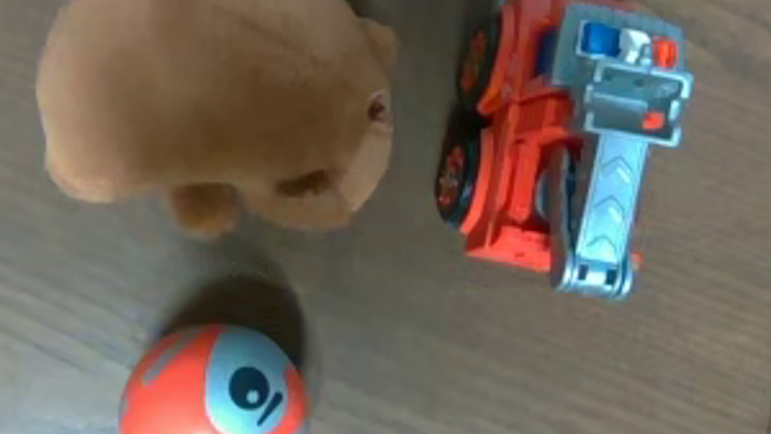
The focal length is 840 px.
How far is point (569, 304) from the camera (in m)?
0.304
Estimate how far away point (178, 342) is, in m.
0.251
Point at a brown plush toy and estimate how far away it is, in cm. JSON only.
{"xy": [217, 65], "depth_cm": 21.4}
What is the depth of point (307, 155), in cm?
23.0
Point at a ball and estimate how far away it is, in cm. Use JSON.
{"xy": [212, 417], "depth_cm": 23.5}
